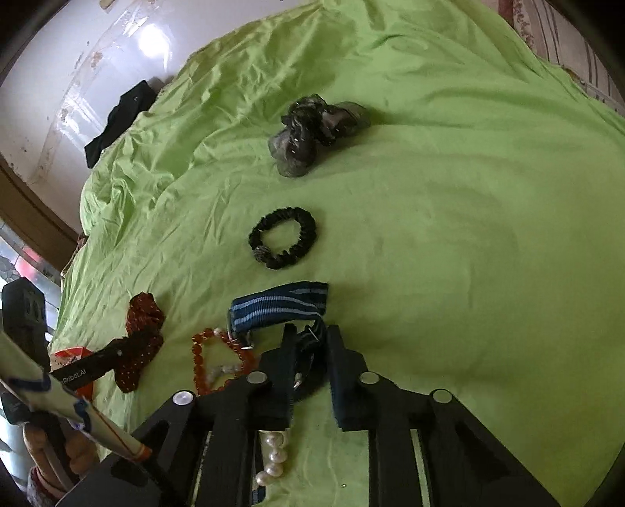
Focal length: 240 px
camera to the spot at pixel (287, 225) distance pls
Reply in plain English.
It's about 7.4 inches away.

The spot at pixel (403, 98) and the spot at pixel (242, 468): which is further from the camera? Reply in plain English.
The spot at pixel (403, 98) is further away.

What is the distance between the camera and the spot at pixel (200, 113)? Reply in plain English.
Looks like 11.2 inches.

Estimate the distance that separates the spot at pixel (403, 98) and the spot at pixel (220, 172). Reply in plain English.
approx 9.8 inches

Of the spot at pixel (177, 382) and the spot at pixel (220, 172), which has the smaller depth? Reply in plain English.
It's the spot at pixel (177, 382).

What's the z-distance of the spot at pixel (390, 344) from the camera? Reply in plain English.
Its depth is about 4.3 inches.

